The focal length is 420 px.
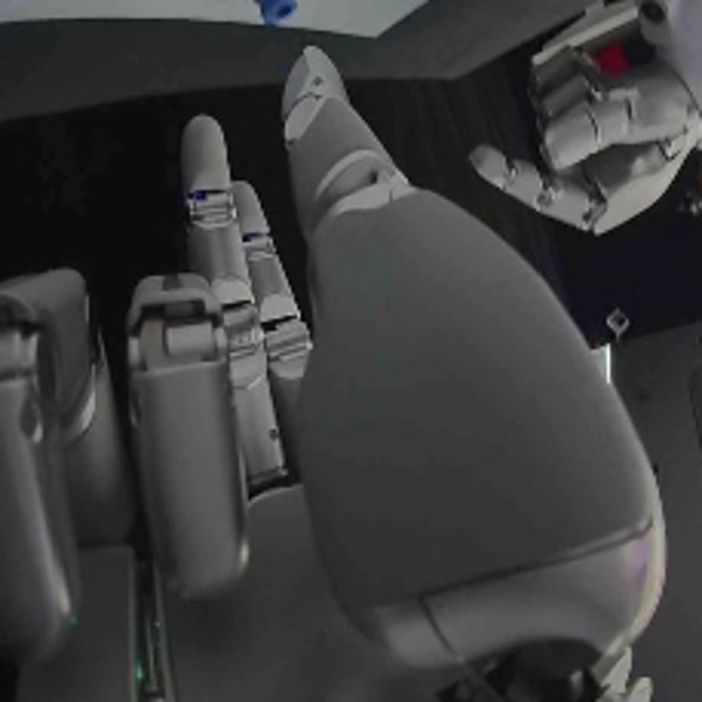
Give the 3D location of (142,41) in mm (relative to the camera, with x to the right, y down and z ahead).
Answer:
(-105, -116, 163)

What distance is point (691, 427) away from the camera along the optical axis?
2.112 metres

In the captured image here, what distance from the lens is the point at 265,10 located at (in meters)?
0.149

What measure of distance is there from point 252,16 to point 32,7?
0.119m

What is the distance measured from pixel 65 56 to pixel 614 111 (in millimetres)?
295

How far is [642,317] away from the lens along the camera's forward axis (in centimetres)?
288.7

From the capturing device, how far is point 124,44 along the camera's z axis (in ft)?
0.514

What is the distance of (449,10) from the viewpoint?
313mm

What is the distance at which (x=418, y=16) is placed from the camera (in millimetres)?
302

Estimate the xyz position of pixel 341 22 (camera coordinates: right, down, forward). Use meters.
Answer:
(-0.007, -0.182, 0.249)

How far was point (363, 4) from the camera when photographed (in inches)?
9.15

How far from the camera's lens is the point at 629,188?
23.8cm

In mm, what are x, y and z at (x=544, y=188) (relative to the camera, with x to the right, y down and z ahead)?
(129, -82, 246)

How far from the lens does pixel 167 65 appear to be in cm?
20.0
